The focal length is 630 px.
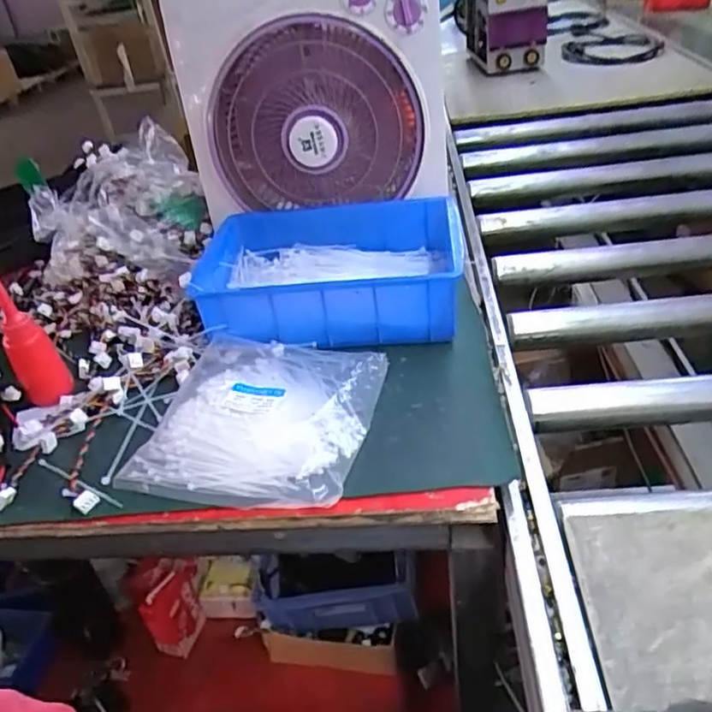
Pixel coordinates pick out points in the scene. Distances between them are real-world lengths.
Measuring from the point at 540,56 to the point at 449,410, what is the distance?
1332mm

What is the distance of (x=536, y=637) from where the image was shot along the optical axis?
439 mm

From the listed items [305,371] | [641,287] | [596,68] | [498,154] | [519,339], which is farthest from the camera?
[596,68]

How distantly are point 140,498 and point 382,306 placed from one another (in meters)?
0.30

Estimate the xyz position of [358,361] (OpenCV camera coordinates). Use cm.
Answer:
(0.2, 0.6, 62.4)

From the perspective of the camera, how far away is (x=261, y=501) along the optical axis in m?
0.52

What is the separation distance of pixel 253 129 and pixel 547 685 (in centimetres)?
69.1

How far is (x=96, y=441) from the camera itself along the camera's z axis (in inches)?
24.39

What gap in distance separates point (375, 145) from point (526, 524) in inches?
19.79

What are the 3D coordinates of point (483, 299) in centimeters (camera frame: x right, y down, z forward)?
(15.9, -7.1, 78.7)

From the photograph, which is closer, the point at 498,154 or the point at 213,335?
the point at 213,335

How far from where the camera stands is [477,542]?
21.04 inches

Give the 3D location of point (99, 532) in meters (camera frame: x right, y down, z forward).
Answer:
(-0.221, 0.152, 0.541)

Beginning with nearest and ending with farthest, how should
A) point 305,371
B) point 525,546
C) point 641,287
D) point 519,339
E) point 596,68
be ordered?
point 525,546
point 305,371
point 519,339
point 641,287
point 596,68

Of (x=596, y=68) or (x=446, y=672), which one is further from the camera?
(x=596, y=68)

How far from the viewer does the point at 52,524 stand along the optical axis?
541 mm

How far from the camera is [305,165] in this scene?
76.2 cm

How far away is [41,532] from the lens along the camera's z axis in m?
0.54

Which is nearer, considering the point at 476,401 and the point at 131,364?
the point at 476,401

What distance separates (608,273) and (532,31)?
3.299ft

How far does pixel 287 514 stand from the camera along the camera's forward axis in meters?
0.51

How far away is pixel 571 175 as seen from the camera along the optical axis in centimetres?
111.9

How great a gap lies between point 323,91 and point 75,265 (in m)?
0.39
